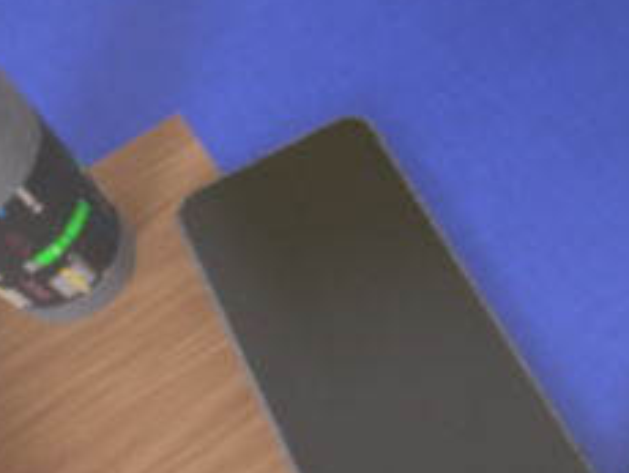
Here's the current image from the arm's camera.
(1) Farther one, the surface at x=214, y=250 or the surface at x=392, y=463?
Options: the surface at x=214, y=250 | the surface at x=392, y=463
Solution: the surface at x=214, y=250
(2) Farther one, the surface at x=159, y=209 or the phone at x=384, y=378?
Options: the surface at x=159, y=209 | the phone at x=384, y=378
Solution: the surface at x=159, y=209
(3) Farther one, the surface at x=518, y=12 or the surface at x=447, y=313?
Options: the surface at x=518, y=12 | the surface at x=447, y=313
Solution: the surface at x=518, y=12
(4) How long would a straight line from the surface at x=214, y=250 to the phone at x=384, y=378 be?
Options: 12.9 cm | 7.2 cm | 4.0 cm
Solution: 7.2 cm
